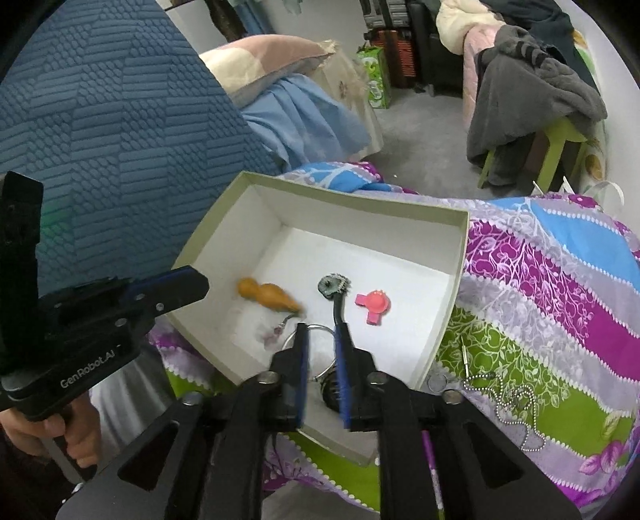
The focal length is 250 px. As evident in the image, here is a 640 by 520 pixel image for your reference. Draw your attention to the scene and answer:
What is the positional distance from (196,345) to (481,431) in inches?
7.98

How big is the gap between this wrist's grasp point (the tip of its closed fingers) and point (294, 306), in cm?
14.9

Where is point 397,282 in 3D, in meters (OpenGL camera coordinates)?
(0.084, -0.016, -0.256)

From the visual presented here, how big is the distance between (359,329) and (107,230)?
293 mm

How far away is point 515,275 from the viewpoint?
200 mm

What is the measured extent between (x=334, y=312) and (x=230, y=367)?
4.95 inches

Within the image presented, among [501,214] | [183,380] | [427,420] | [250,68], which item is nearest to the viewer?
[427,420]

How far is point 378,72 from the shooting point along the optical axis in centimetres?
92.9

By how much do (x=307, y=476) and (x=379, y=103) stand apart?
148.3 centimetres

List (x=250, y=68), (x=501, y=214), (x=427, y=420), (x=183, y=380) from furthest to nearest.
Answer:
(x=250, y=68)
(x=501, y=214)
(x=183, y=380)
(x=427, y=420)

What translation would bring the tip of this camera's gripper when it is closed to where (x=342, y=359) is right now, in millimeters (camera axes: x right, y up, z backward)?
(8, 0, 38)

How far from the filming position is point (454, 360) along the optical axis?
7.85 inches

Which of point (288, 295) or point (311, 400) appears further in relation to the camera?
point (288, 295)

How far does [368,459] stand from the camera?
105 mm

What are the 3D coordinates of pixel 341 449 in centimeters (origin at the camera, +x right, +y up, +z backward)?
(1.3, -10.5, -11.3)

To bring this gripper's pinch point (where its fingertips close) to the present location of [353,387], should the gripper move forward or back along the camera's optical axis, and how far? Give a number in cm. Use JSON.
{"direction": "back", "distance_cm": 5.4}

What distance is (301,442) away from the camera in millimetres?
206

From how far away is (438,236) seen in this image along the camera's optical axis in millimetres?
184

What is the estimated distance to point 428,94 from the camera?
1104 millimetres

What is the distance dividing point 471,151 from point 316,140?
0.613 m

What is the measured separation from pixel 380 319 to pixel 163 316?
23.5cm

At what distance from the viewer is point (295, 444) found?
20.6cm

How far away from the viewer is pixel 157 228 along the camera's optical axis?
241mm

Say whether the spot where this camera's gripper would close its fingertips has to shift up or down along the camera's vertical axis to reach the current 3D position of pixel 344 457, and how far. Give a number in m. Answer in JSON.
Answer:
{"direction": "down", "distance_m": 0.069}

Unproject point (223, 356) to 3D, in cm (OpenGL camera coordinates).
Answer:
(-8.5, -8.0, -19.8)

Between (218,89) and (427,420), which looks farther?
(218,89)

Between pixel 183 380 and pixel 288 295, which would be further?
pixel 288 295
